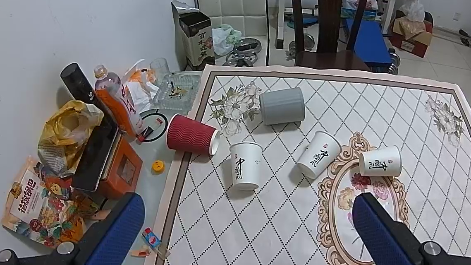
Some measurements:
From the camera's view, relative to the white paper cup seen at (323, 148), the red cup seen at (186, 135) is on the left.
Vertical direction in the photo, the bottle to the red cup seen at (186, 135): down.
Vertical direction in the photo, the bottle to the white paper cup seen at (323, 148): down.
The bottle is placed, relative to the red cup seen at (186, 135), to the left in this shot.
